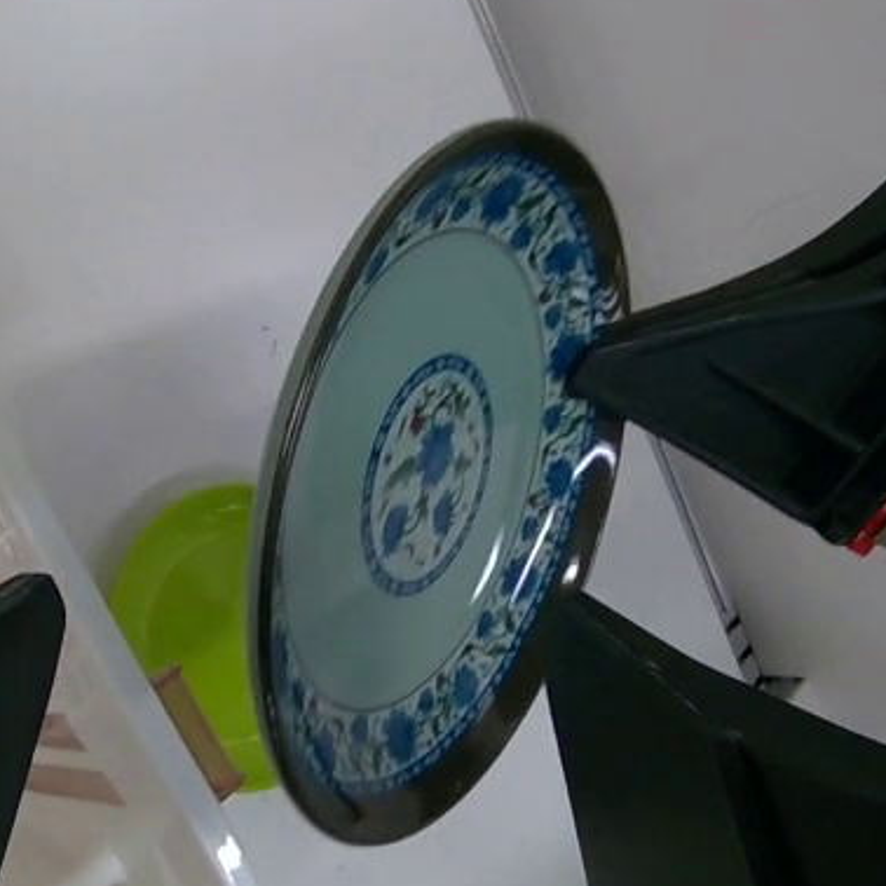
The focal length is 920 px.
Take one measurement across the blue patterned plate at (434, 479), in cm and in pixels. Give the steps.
Actual size ≈ 14.1 cm
Edges: (346, 840), (524, 126)
Size in the image = sqrt((524 - 346)^2 + (840 - 126)^2) = 736 px
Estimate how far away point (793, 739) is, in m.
0.08
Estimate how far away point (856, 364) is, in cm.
23.9
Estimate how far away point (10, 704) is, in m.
0.13
